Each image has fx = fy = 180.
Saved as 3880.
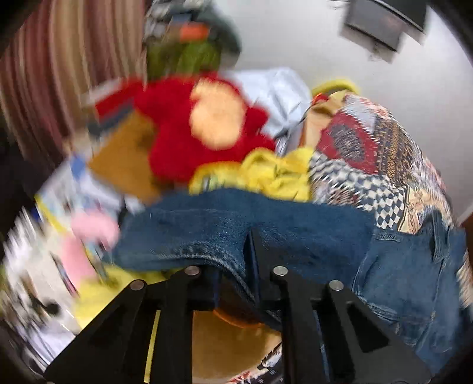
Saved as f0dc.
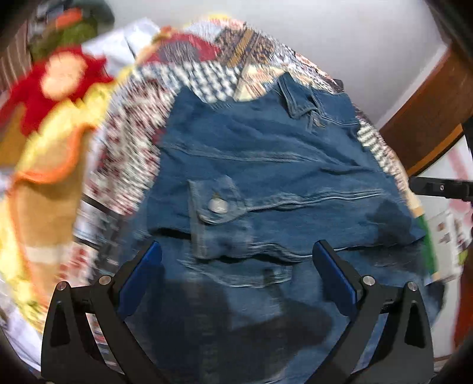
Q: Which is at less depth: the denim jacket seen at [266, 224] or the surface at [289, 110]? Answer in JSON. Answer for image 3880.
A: {"result": "denim jacket seen at [266, 224]"}
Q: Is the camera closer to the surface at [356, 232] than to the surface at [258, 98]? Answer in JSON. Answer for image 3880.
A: {"result": true}
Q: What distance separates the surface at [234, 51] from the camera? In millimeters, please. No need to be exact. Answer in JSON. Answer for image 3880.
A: {"result_mm": 1138}
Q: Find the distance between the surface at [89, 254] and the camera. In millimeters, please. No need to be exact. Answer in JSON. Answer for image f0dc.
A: {"result_mm": 144}
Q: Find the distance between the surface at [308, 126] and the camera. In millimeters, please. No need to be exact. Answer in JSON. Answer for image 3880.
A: {"result_mm": 382}
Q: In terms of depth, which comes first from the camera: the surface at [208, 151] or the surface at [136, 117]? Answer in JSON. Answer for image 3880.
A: {"result": "surface at [208, 151]"}
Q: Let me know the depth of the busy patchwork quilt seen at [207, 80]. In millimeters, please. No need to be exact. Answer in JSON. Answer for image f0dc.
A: {"result_mm": 293}
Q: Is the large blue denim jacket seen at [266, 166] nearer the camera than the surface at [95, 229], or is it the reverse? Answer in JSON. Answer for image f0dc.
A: {"result": "surface at [95, 229]"}
